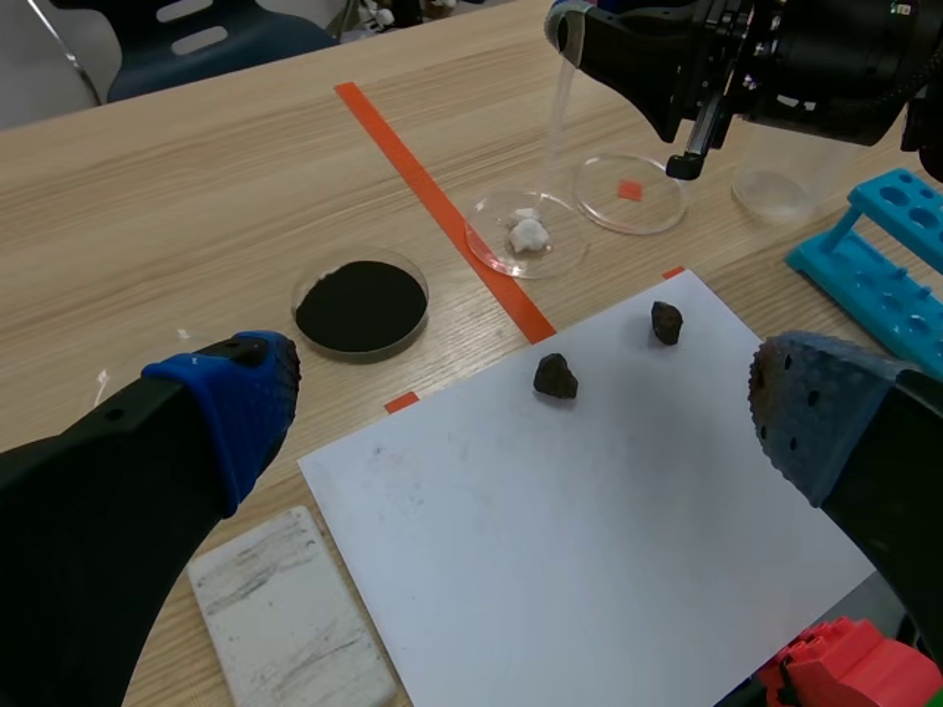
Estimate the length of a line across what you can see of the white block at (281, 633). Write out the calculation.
True span ≈ 6.3 cm
Edges: (220, 663), (354, 600)
Apparent span = √((354 - 220)² + (663 - 600)²) = 148 px
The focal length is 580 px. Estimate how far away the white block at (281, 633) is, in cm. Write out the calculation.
Distance = focal length × true span / apparent span = 580 × 6.3 / 148 = 24.7 cm
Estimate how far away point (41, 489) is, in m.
0.061
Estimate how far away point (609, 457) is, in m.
0.336
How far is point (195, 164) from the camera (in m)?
0.459
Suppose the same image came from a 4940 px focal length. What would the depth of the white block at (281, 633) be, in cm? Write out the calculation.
Distance = focal length × true span / apparent span = 4940 × 6.3 / 148 = 210.3 cm
